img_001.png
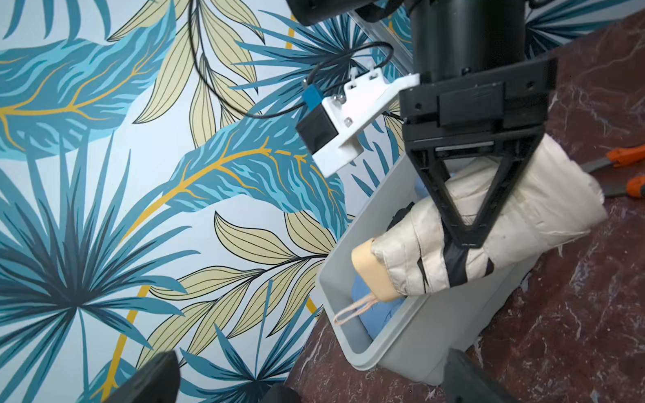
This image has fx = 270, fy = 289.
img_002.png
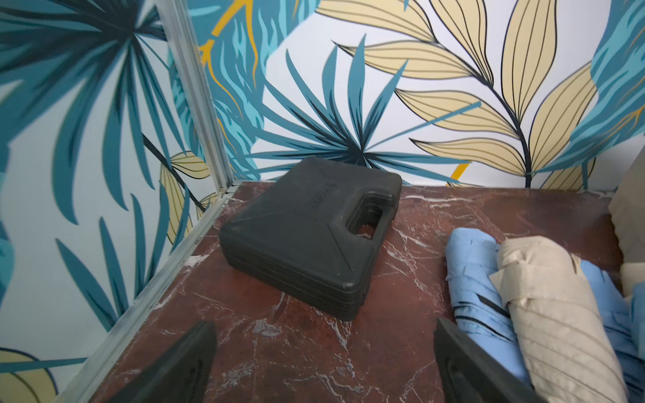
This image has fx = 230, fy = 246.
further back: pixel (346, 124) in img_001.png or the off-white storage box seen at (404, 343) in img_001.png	the off-white storage box seen at (404, 343) in img_001.png
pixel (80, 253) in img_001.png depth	0.519 meters
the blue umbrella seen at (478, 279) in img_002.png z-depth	0.241 meters
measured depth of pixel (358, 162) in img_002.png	0.492 meters
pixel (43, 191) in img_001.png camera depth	0.500 meters
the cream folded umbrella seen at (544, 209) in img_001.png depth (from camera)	0.169 meters
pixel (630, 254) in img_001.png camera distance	0.305 meters
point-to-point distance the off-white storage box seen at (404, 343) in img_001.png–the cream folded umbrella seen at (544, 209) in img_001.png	0.211 meters
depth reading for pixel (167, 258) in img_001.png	0.581 meters
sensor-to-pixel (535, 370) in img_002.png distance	0.169 meters
